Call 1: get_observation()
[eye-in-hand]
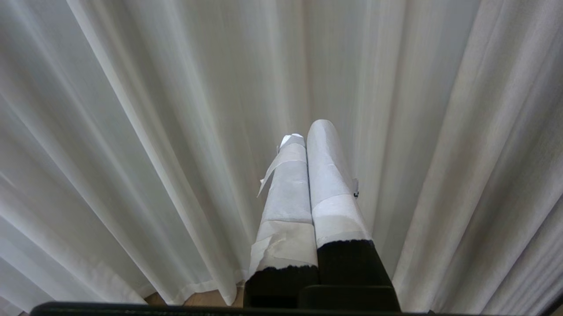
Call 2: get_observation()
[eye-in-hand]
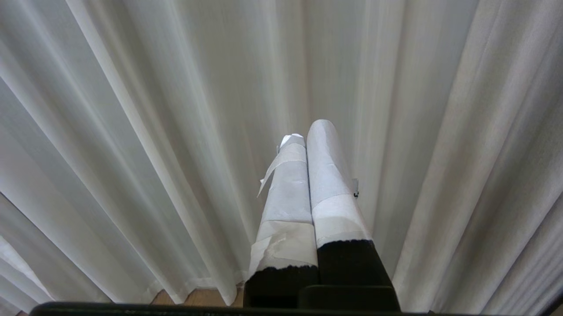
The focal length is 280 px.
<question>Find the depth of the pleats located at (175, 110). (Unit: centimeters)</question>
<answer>The camera is separated from the pleats located at (175, 110) by 63.0 centimetres.</answer>
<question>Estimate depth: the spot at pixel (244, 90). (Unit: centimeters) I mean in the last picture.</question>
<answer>The camera is separated from the spot at pixel (244, 90) by 56.4 centimetres.</answer>
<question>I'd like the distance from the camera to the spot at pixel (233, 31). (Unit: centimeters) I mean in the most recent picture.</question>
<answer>The image puts the spot at pixel (233, 31) at a depth of 49.6 centimetres.</answer>
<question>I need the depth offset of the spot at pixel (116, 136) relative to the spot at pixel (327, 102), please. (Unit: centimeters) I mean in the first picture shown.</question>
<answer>The range offset of the spot at pixel (116, 136) beyond the spot at pixel (327, 102) is 9.7 centimetres.</answer>
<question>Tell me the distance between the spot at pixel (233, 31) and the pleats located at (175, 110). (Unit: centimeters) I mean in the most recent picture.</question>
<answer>In the real scene, the spot at pixel (233, 31) and the pleats located at (175, 110) are separated by 23.4 centimetres, point to point.</answer>
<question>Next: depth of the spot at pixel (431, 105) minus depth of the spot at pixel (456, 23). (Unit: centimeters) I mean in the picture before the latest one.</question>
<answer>The depth of the spot at pixel (431, 105) minus the depth of the spot at pixel (456, 23) comes out to 9.8 centimetres.</answer>
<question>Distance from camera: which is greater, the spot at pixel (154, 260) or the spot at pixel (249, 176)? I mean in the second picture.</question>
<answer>As for the spot at pixel (154, 260) and the spot at pixel (249, 176), the farther away is the spot at pixel (154, 260).</answer>
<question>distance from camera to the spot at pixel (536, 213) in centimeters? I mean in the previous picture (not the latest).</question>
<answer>Measured from the camera, the spot at pixel (536, 213) is 50.0 centimetres away.</answer>
